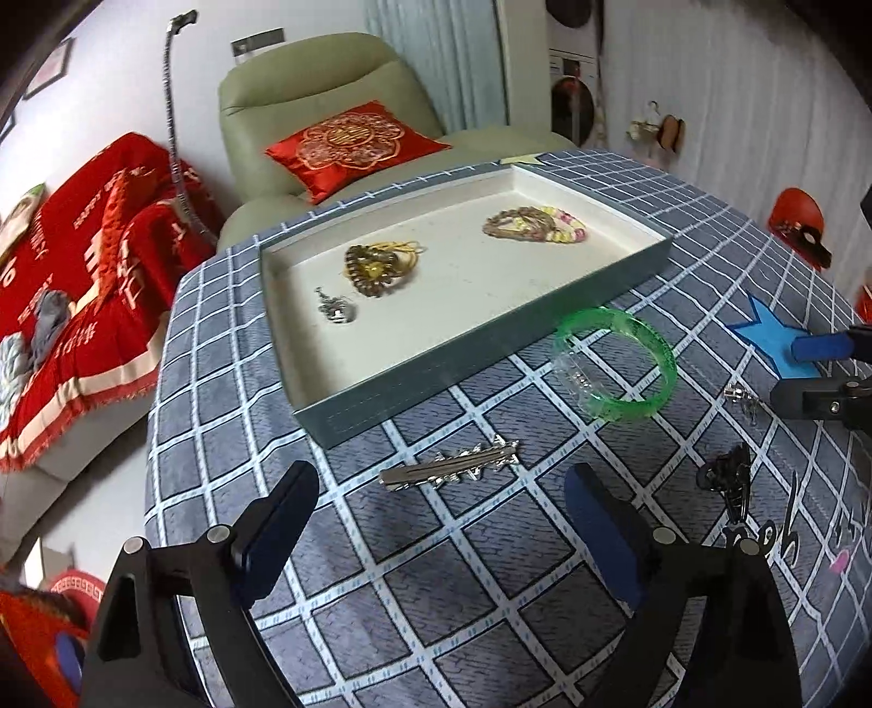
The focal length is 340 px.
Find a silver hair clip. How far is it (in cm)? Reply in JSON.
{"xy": [449, 468], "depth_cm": 14.5}
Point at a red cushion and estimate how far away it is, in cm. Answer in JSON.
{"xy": [355, 142], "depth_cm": 74.0}
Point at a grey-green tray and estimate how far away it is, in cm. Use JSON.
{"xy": [490, 348], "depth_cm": 17.2}
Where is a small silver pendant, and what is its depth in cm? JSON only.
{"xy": [337, 309], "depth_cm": 21.9}
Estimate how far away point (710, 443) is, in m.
0.134
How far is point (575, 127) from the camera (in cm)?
127.1
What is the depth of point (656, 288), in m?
0.216
